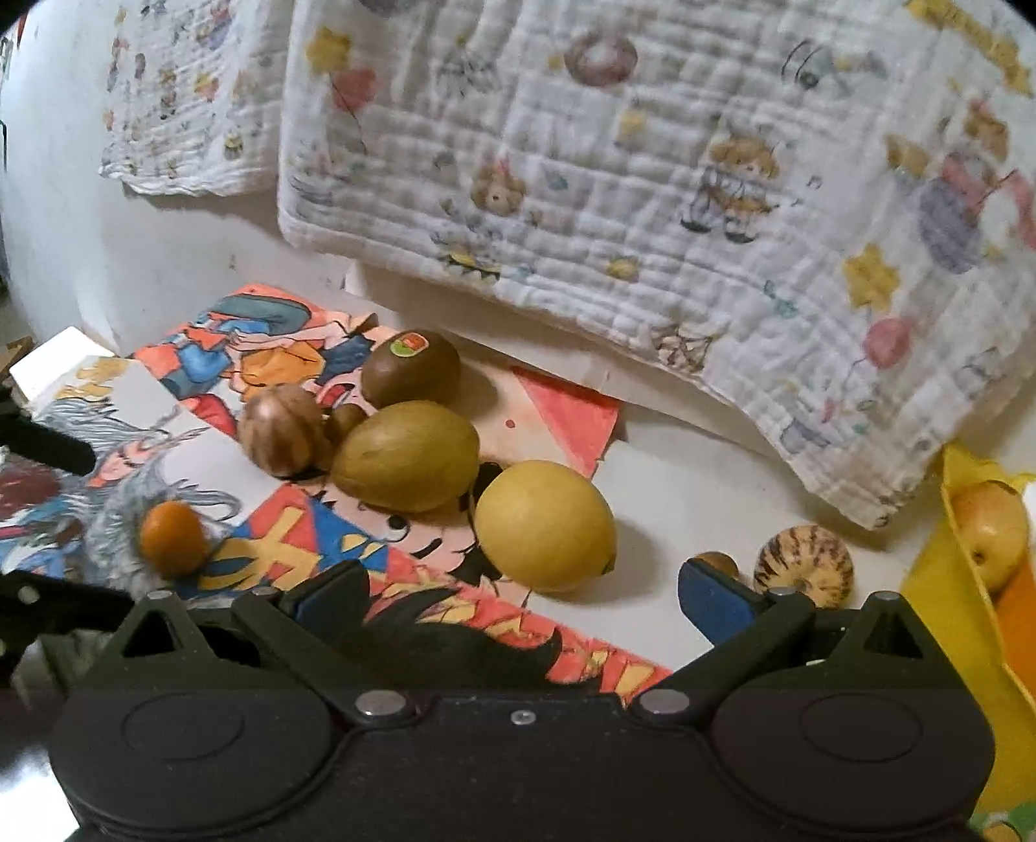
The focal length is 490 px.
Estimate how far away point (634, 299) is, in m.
0.238
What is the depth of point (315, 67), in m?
0.186
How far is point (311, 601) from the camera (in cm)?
9.2
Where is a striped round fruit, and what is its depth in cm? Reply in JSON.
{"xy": [280, 428], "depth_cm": 22.3}
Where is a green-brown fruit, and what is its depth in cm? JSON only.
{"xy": [406, 455], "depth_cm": 21.3}
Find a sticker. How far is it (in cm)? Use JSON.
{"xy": [409, 346], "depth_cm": 27.5}
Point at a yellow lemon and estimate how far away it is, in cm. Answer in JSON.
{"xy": [546, 526], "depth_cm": 19.4}
